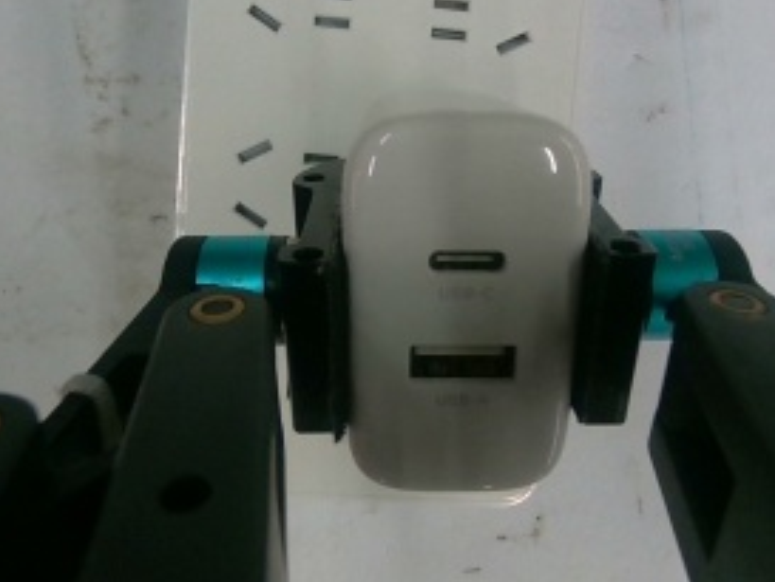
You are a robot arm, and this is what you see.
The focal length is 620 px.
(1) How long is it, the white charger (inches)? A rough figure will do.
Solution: 2 inches.
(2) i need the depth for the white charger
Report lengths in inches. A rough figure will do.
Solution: 3 inches.
